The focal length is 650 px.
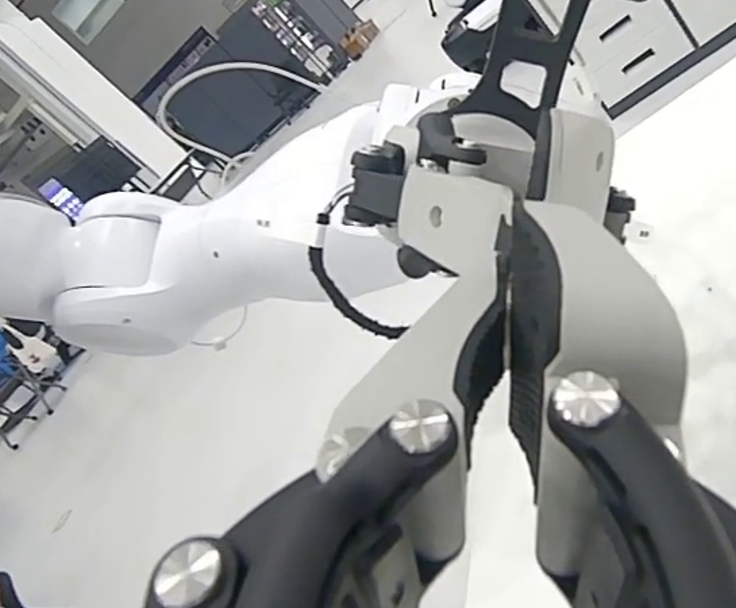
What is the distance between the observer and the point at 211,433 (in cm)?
324.9

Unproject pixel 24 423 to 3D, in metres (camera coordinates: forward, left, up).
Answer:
(5.976, 2.909, -1.007)

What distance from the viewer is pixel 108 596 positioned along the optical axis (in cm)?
288.3

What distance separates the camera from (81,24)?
626.5 centimetres

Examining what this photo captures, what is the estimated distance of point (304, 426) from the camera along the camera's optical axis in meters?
2.487

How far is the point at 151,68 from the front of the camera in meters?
6.425

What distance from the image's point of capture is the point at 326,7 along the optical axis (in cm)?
566.6

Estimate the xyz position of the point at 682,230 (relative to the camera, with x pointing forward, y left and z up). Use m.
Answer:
(0.420, -0.222, 0.052)

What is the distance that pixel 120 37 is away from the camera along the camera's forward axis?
20.769ft

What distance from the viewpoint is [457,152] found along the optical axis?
0.222 meters

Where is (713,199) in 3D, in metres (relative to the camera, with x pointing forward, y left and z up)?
(0.410, -0.242, 0.073)

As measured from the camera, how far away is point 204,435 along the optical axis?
3.310 m
